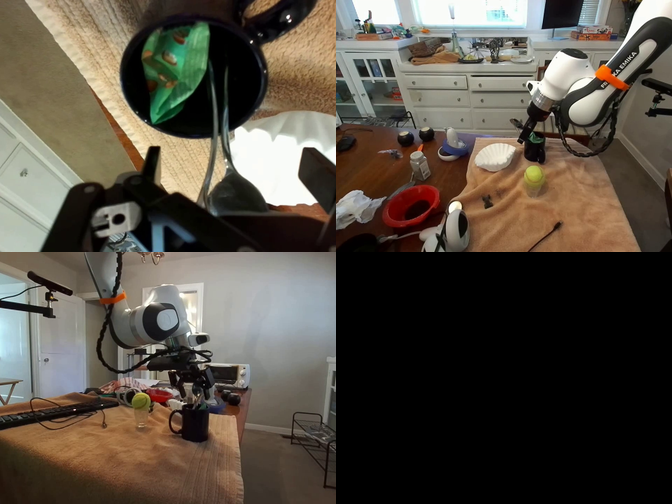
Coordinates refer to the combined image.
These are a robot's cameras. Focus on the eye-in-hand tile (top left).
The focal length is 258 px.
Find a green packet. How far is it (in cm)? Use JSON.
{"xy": [179, 67], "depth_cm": 14.9}
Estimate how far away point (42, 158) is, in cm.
155.1
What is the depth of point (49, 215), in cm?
149.0
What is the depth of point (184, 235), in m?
0.080
